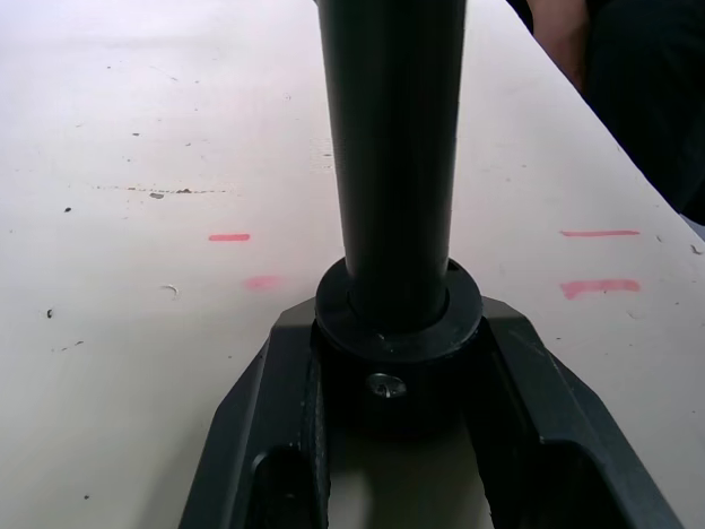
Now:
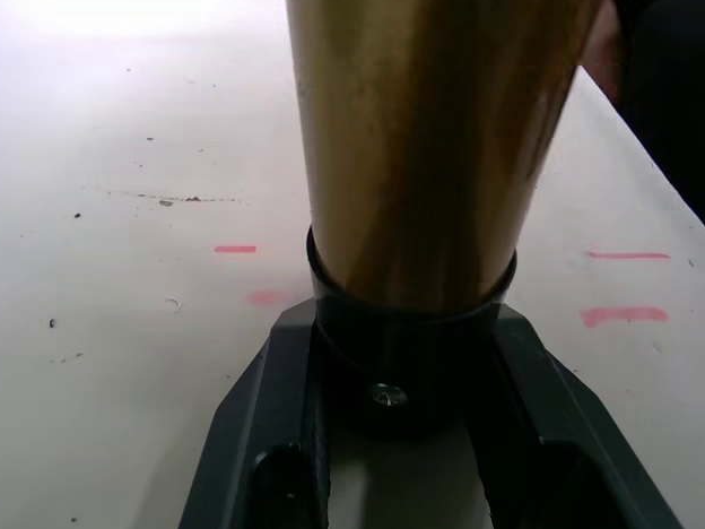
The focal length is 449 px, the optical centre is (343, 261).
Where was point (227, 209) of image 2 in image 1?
[218, 200]
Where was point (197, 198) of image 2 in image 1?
[187, 190]
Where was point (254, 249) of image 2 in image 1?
[248, 237]
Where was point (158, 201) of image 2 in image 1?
[149, 194]
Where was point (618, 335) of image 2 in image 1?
[596, 305]
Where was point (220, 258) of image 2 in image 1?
[215, 246]
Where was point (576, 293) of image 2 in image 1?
[556, 269]
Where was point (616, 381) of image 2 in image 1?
[596, 346]
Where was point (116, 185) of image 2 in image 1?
[105, 180]
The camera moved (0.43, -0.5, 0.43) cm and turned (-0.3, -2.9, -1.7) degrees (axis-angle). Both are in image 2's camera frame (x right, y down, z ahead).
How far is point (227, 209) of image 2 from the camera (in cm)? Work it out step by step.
Same point in image 1: (218, 200)
Lens distortion: small
Without the rotation = (218, 200) rotated by (0.3, 2.9, 1.7) degrees = (244, 195)
Parallax in x = 244 - 227 = 17 px
Pixels from centre = 244 - 343 = -99 px
Depth = (focal length * move right - pixels from centre * move ahead) / parallax = (449 * 0.43 - (-99) * 0.43) / 17 = (193.07 - (-42.57)) / 17 = 235.64 / 17 = 13.9 cm
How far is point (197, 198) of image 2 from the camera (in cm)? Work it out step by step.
Same point in image 1: (187, 190)
Lens distortion: small
Without the rotation = (187, 190) rotated by (0.3, 2.9, 1.7) degrees = (214, 185)
Parallax in x = 214 - 197 = 17 px
Pixels from centre = 214 - 343 = -129 px
Depth = (focal length * move right - pixels from centre * move ahead) / parallax = (449 * 0.43 - (-129) * 0.43) / 17 = (193.07 - (-55.47)) / 17 = 248.54 / 17 = 14.6 cm
